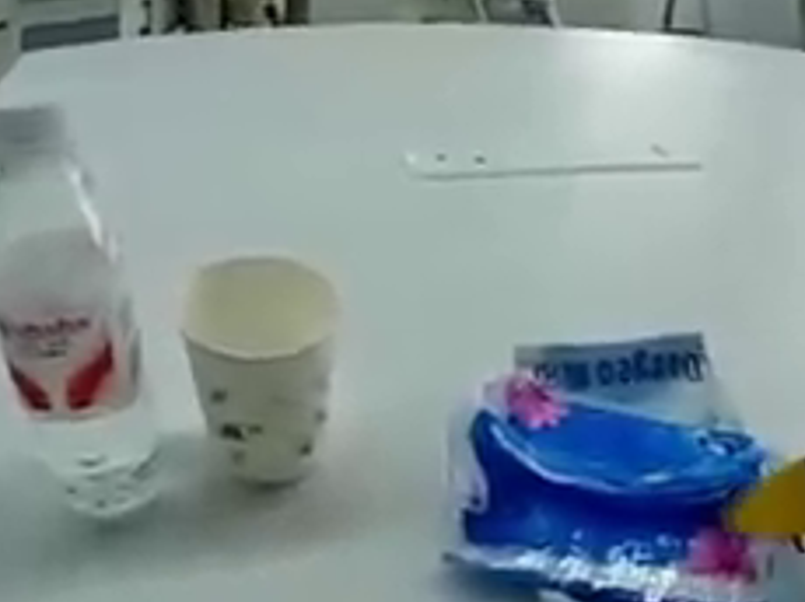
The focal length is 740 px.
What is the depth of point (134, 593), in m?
0.253
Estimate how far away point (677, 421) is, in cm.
35.7
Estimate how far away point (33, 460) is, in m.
0.298
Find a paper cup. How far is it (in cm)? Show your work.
Position in the image: (257, 313)
Opposite edges: (259, 257), (259, 481)
Size in pixels = 481 − 257 = 224 px
Actual size ≈ 9.6 cm
Distance from the camera = focal length × actual size ÷ size in pixels = 740 × 9.6 ÷ 224 = 31.7 cm
